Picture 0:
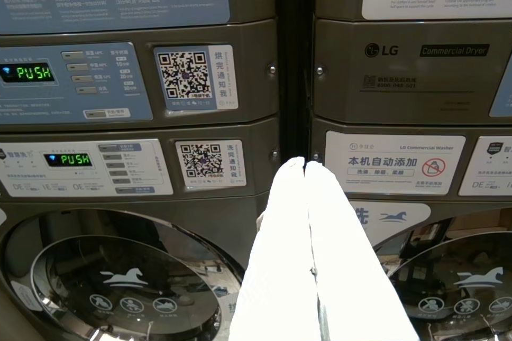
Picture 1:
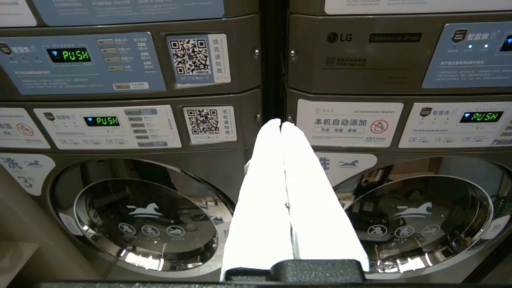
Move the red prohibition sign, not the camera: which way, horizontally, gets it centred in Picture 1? left
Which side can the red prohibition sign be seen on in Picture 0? right
